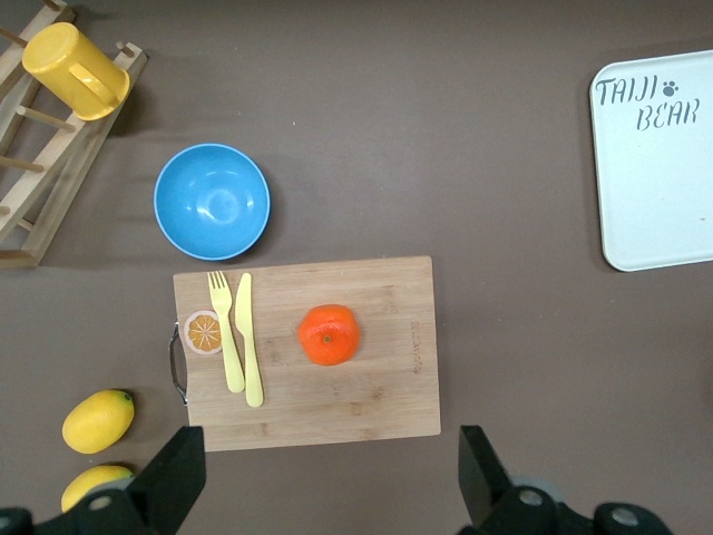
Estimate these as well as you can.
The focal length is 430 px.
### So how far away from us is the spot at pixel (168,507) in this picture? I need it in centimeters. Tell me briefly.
From the viewpoint of this photo, the spot at pixel (168,507) is 12.3 cm away.

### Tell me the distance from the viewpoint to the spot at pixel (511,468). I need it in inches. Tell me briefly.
The depth of the spot at pixel (511,468) is 23.1 in.

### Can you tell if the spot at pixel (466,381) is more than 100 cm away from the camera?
nope

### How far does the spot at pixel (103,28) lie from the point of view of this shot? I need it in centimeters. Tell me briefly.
In camera coordinates, the spot at pixel (103,28) has a depth of 53.1 cm.

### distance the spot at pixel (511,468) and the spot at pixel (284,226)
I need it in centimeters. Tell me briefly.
distance from the spot at pixel (511,468) to the spot at pixel (284,226) is roughly 44.7 cm

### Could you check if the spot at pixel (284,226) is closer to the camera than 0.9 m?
yep

